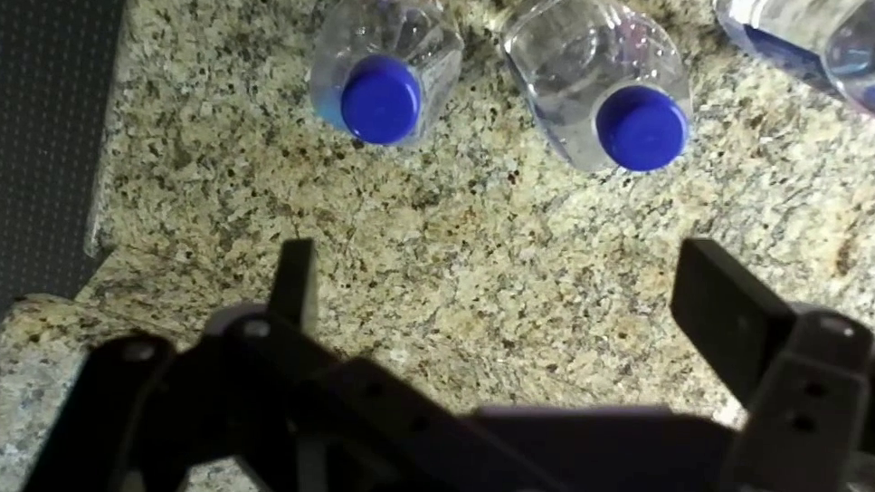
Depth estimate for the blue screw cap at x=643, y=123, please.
That's 24.4 cm.

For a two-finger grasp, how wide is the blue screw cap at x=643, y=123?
3.3 cm wide.

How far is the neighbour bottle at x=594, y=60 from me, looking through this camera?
Around 27.4 cm.

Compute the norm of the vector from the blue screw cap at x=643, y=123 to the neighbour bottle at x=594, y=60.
About 4.3 cm.

